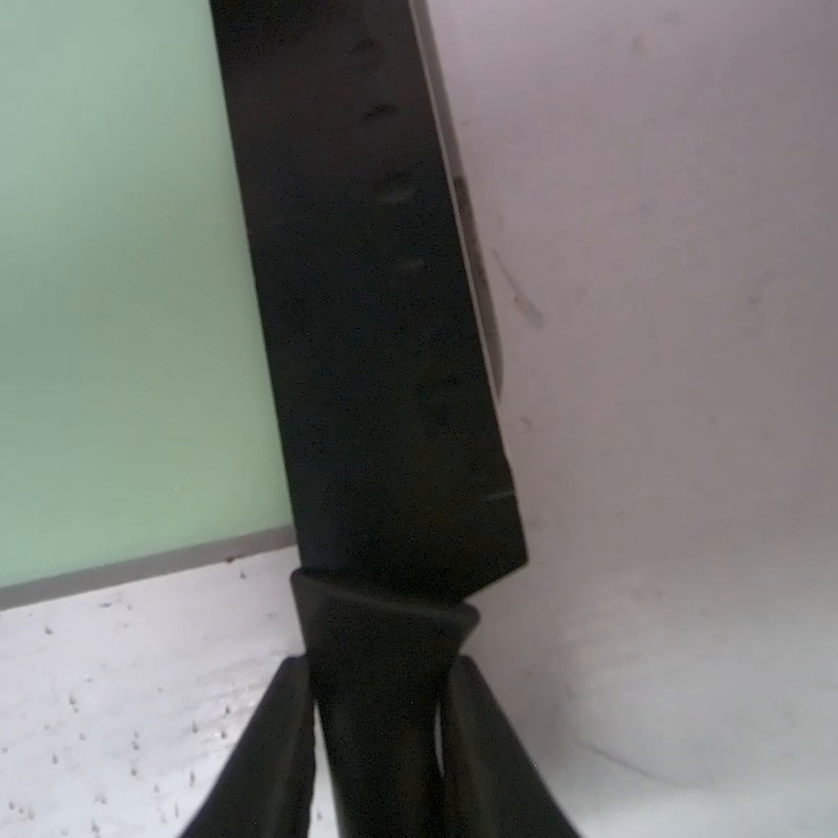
In the gripper's forward direction, the gap from the tips to the knife near x=377, y=325 measures 3.0 centimeters.
The gripper is lined up with the knife near x=377, y=325 once it moves 0.1 centimeters to the right and 6.1 centimeters up.
